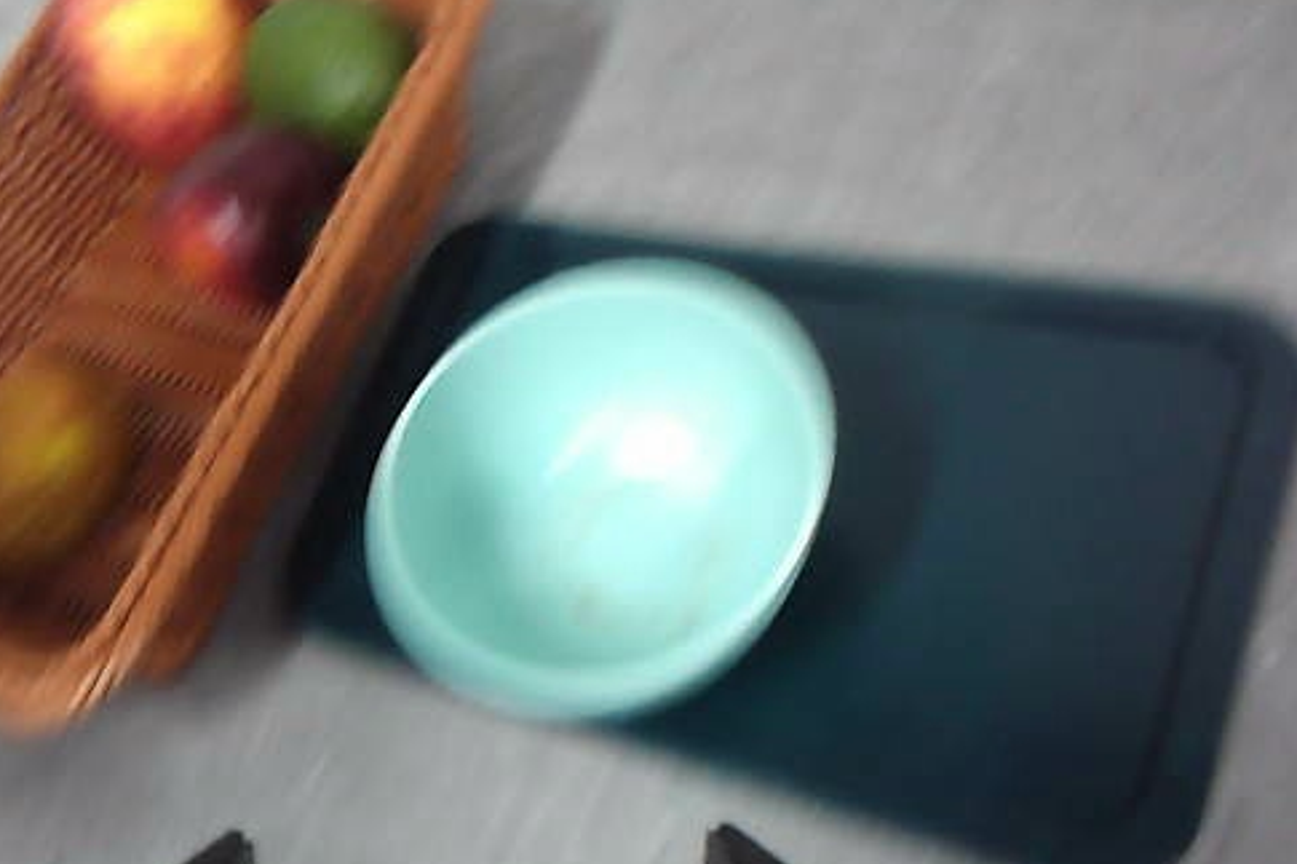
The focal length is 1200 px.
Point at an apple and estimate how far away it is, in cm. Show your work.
Location: (153, 36)
Endpoints: (65, 53), (242, 53)
Apparent size = 242 − 65 = 177 px
Actual size ≈ 6.5 cm
Depth = focal length × actual size ÷ apparent size = 1200 × 6.5 ÷ 177 = 44.1 cm
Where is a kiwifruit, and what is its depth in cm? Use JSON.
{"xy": [25, 458], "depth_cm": 40.1}
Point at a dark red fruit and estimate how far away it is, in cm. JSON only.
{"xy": [244, 209], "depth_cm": 39.4}
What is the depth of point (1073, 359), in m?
0.338
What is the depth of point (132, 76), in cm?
44.4
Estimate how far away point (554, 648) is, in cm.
34.7
